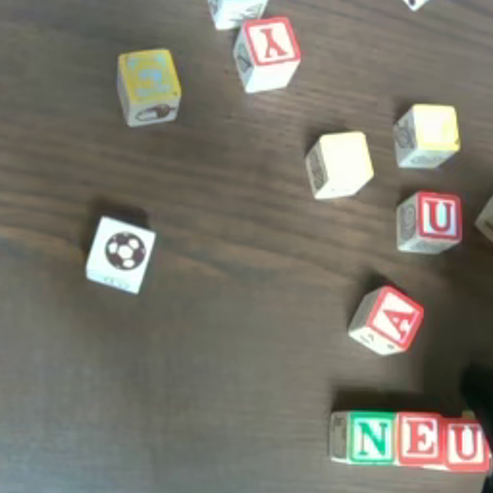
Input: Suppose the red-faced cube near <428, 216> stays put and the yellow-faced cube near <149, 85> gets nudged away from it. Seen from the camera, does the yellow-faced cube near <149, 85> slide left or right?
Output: Left.
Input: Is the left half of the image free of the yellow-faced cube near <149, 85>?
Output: No.
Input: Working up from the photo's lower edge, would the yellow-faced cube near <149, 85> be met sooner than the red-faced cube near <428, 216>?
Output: No.
